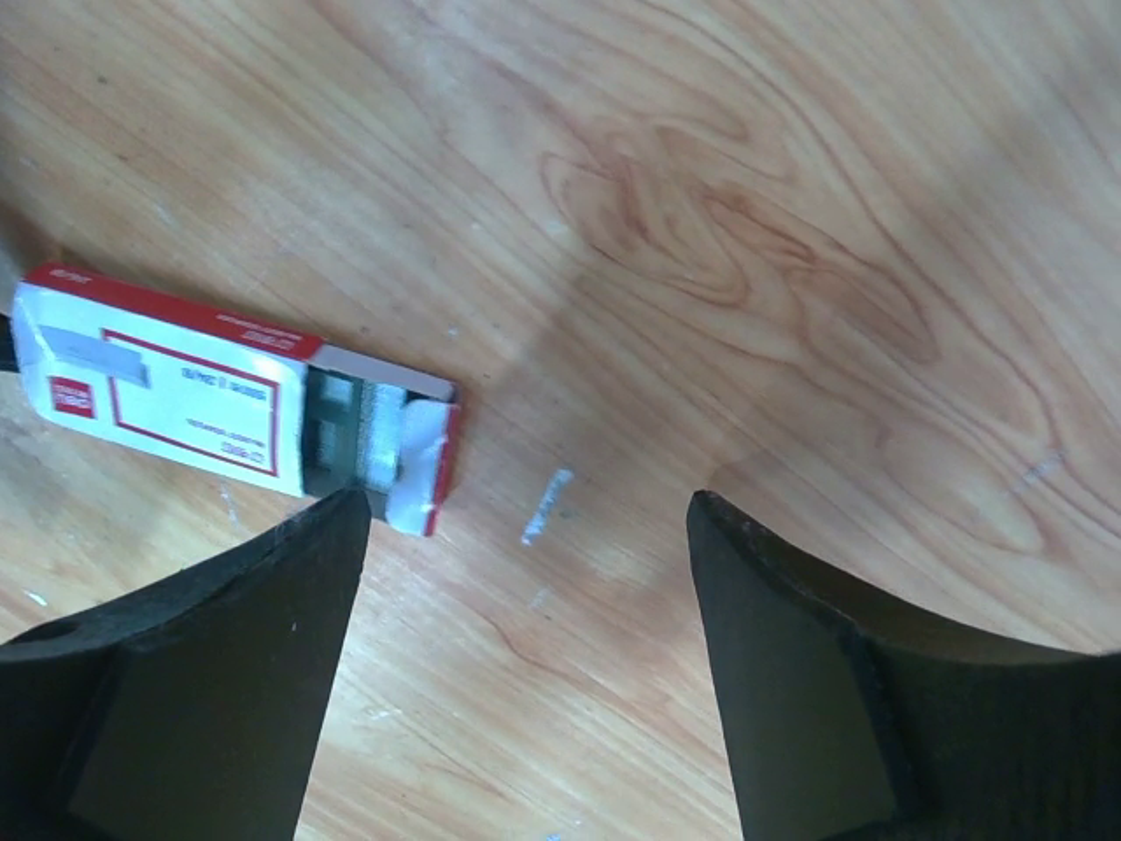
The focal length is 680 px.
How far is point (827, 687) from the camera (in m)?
0.07
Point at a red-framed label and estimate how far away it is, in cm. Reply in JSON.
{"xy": [223, 433], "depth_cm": 15.7}
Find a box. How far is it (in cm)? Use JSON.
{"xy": [223, 393], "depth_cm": 15.1}
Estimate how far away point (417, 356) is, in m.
0.15
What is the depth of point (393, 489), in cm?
16.0
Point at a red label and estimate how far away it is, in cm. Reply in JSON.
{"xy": [258, 333], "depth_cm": 15.0}
